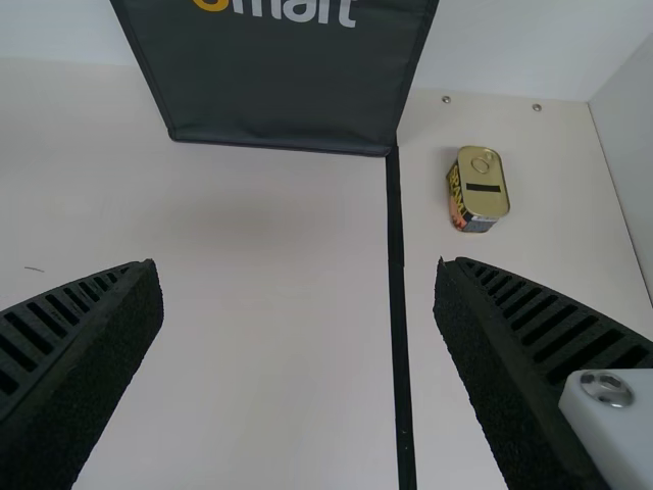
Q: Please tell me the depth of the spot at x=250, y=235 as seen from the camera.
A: 47.5 cm.
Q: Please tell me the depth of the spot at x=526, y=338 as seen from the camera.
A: 8.0 cm.
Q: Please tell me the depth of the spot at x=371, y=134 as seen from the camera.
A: 50.6 cm.
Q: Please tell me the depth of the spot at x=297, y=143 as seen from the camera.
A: 52.1 cm.
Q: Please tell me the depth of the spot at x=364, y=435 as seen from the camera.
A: 39.2 cm.
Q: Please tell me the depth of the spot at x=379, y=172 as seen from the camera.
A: 52.8 cm.
